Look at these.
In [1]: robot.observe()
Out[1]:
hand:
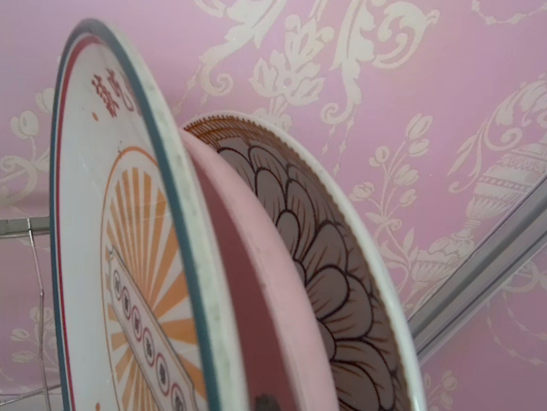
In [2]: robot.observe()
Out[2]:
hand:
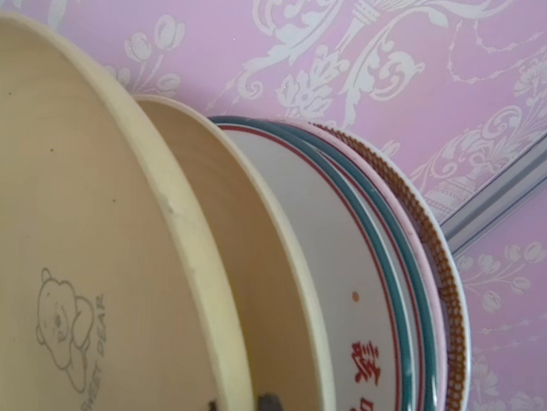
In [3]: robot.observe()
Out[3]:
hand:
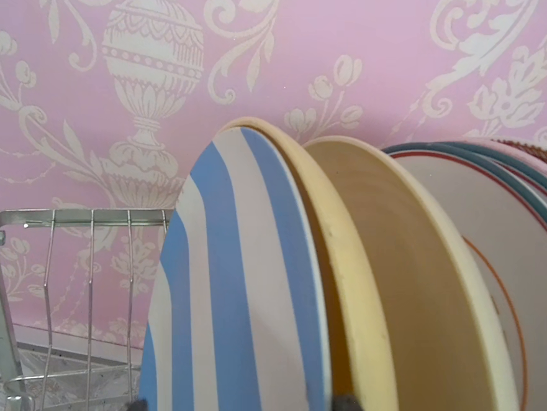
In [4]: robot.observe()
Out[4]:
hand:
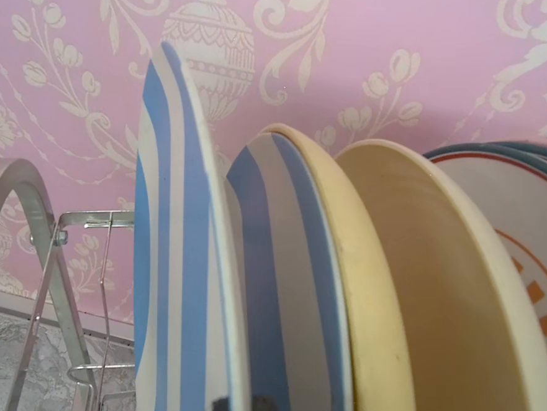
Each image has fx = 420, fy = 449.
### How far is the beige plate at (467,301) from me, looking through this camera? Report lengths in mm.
129mm

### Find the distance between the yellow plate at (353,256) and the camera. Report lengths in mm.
122mm

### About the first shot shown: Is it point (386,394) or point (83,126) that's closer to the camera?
point (386,394)

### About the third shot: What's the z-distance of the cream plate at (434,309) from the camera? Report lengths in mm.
137mm

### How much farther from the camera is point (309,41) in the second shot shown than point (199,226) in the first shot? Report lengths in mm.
264mm

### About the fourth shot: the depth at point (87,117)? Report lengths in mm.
384mm

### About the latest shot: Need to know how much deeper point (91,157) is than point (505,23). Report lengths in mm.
124mm

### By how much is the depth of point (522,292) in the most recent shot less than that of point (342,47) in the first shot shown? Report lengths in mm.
177mm

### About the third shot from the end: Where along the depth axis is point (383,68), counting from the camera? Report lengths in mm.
376mm

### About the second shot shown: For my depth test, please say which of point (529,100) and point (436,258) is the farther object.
point (529,100)

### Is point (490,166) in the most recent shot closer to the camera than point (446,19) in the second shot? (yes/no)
yes

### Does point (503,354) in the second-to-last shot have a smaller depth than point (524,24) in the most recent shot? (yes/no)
yes

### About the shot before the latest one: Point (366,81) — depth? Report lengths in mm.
336mm

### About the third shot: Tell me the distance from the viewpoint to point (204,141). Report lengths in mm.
371mm

